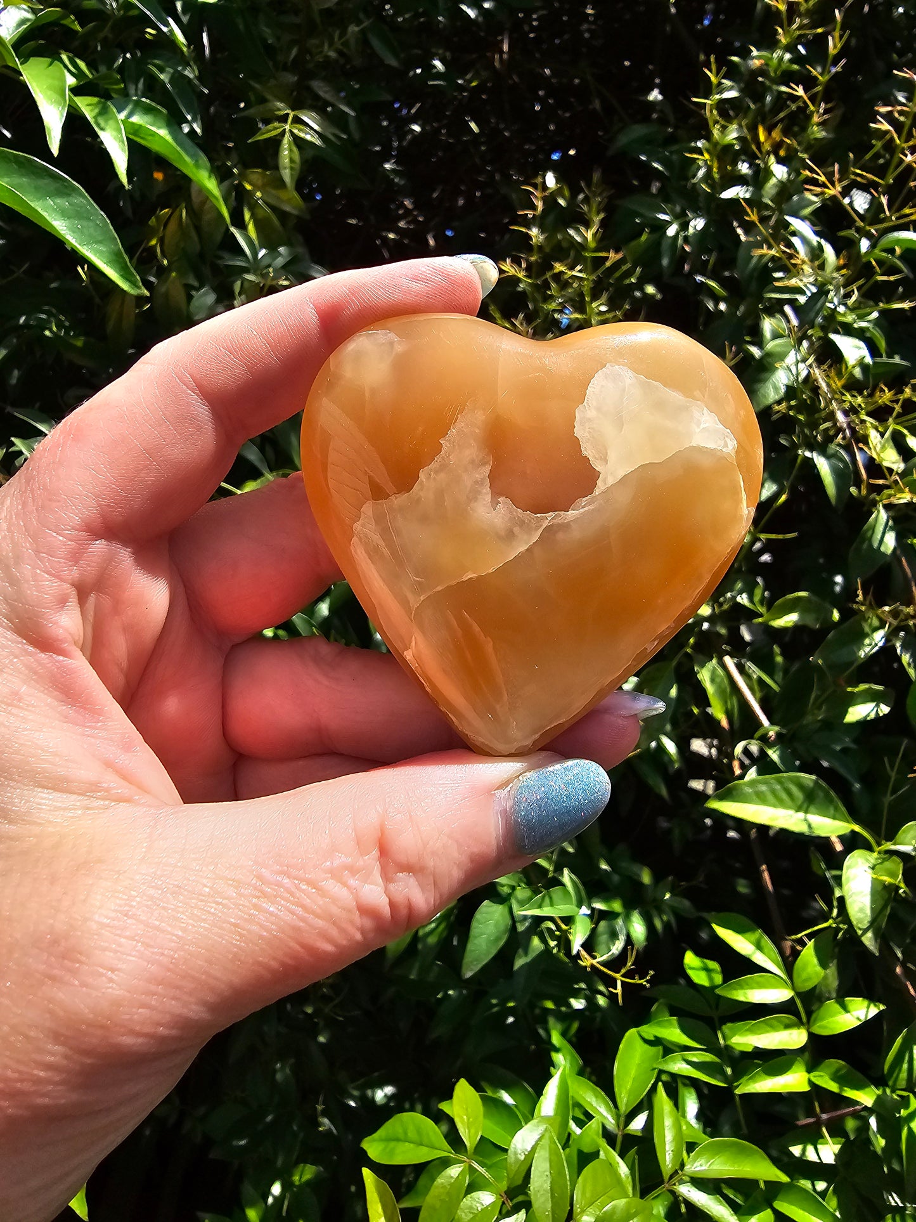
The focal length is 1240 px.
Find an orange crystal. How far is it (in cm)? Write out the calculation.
Pixel: (529, 505)
Edges: (309, 498), (752, 512)
Size in the image = sqrt((752 - 309)^2 + (512 - 498)^2) = 443 px
Physical size: about 7.2 cm
Distance = focal length * physical size / size in the image = 1240 * 7.2 / 443 = 20.2 cm
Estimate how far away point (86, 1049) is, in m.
0.173
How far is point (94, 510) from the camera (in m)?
0.207
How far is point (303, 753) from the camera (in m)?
0.246
